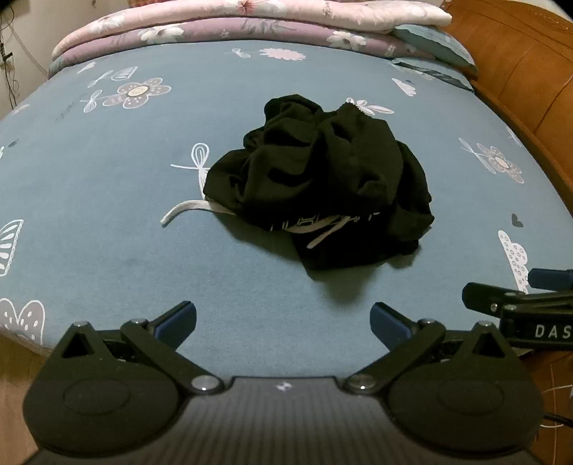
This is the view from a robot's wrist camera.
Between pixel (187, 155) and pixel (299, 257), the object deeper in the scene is pixel (187, 155).
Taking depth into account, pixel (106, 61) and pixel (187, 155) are 904 mm apart.
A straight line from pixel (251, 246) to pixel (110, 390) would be 253 mm long.
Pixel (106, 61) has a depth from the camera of 724 mm.
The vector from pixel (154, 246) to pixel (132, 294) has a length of 63 mm.
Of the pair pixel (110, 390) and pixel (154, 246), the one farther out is pixel (154, 246).
